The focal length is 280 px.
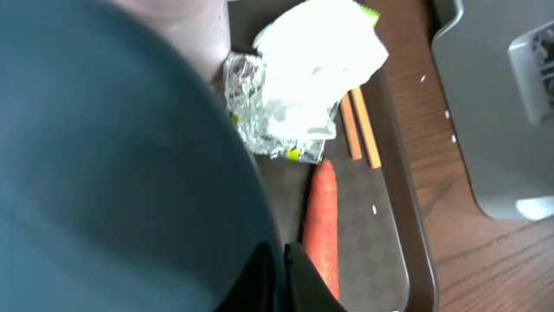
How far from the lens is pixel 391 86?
23.8 cm

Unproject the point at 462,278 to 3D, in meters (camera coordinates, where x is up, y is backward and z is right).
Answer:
(-0.103, -0.235, 0.155)

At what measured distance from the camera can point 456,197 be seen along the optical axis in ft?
0.801

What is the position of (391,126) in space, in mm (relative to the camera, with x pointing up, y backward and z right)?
(24, -232, 93)

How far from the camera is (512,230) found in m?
0.256

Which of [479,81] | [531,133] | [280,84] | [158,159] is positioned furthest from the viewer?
[479,81]

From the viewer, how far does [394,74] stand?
0.787 ft

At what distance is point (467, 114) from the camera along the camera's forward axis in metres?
0.238

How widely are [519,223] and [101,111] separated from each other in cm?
34.1

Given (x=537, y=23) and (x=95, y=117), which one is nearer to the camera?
(x=95, y=117)

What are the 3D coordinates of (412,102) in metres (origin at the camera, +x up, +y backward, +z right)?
(0.046, -0.242, 0.115)

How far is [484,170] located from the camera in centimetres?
23.5

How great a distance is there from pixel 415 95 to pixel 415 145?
1.71 inches

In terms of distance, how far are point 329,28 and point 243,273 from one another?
0.163 meters

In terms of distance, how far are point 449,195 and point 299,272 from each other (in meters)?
0.224

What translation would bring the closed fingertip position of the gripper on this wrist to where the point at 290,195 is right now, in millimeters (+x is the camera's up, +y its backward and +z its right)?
(6, -107, 9)

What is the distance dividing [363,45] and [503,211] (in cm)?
18.4

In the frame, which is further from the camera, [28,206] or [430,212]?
[430,212]

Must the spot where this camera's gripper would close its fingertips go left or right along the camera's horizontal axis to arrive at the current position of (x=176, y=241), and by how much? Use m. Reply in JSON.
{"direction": "left", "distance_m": 0.041}

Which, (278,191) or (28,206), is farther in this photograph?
(278,191)

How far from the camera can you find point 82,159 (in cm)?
11.8

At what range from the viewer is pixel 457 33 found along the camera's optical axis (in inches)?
9.08

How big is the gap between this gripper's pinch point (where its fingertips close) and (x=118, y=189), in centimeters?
7.4

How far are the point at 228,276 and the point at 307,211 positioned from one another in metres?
0.099

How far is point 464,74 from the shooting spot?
0.764ft

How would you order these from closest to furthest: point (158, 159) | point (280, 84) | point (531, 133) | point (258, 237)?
1. point (258, 237)
2. point (158, 159)
3. point (280, 84)
4. point (531, 133)

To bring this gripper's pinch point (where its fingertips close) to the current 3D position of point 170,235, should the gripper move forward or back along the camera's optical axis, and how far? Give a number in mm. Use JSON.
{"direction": "forward", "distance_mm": 20}
